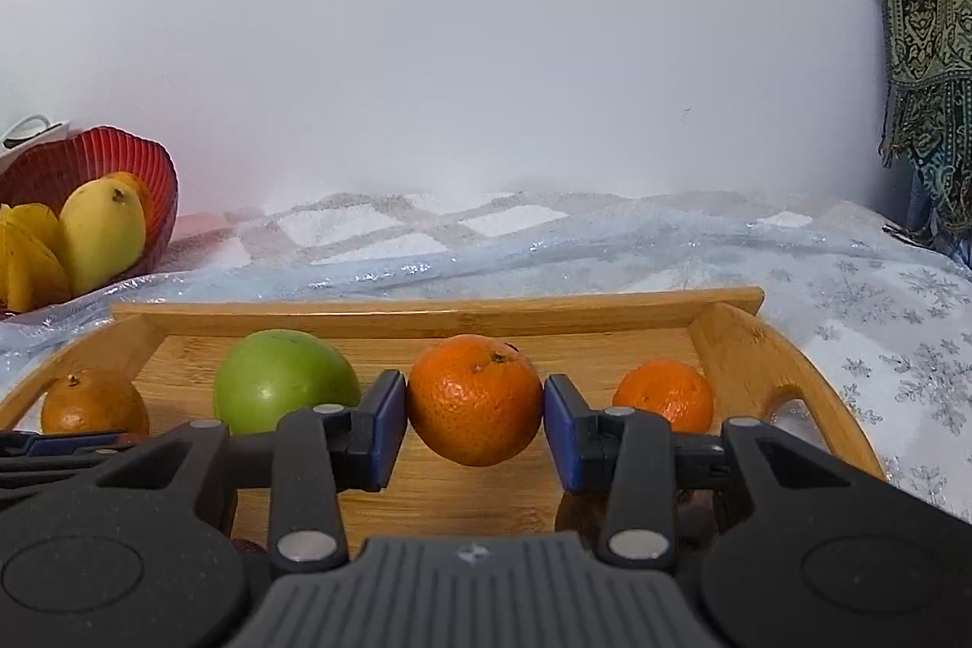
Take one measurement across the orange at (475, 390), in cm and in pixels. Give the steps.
Physical size ≈ 3.4 cm
Edges: (475, 335), (475, 467)
Size in the image = 467 − 335 = 132 px
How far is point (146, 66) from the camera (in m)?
0.545
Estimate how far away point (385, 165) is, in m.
0.585
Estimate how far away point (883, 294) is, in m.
0.314
